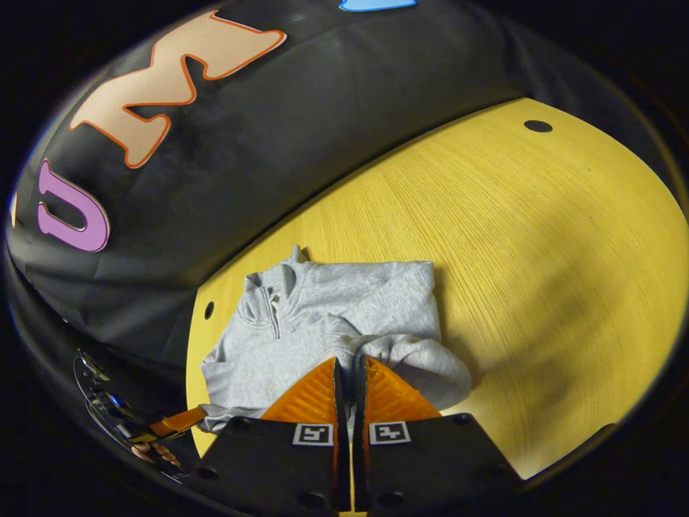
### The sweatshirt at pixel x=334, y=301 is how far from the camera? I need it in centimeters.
About 27.6 centimeters from the camera.

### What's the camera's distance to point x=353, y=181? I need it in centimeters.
Close to 44.0 centimeters.

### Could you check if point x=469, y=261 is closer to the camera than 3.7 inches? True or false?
false

